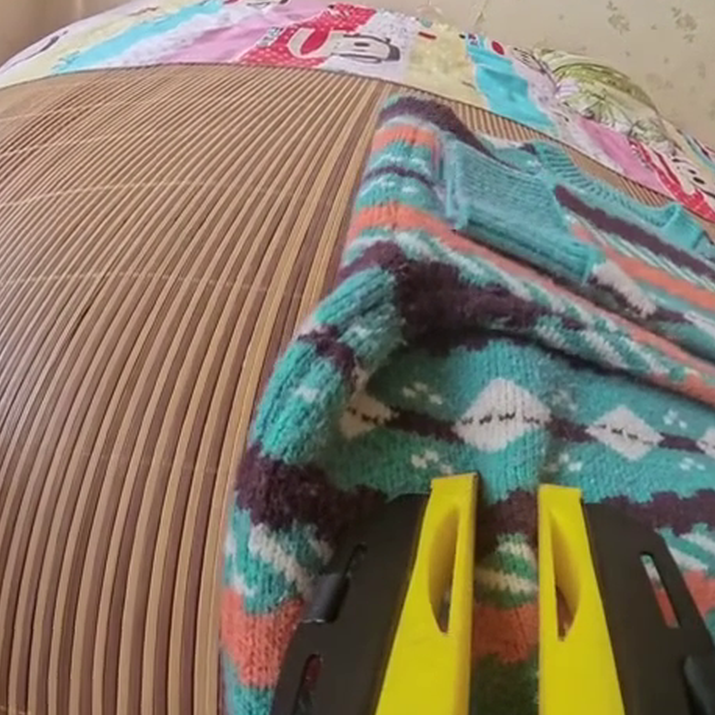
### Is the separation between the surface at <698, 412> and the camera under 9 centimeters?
nope

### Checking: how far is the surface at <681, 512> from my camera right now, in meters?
0.176 meters

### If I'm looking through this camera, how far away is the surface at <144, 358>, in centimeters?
22.3 centimeters

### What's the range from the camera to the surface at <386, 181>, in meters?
0.285 meters

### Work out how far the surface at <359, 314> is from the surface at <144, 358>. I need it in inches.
4.5 inches

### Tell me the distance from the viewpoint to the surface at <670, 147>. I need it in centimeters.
89.1 centimeters

